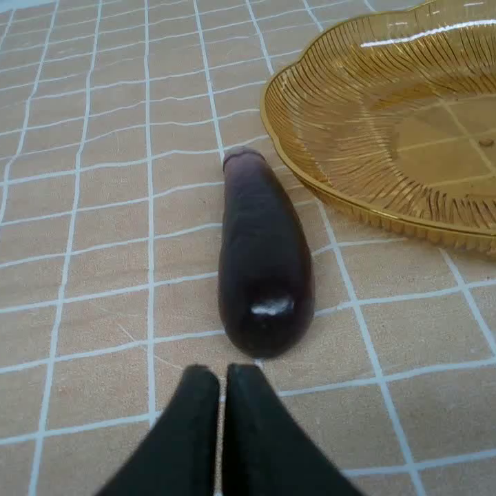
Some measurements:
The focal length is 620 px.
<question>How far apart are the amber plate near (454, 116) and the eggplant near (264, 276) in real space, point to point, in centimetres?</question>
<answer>20.0</answer>
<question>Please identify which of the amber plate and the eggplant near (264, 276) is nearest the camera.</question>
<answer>eggplant</answer>
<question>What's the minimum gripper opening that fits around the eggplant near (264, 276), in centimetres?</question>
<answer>4.0</answer>
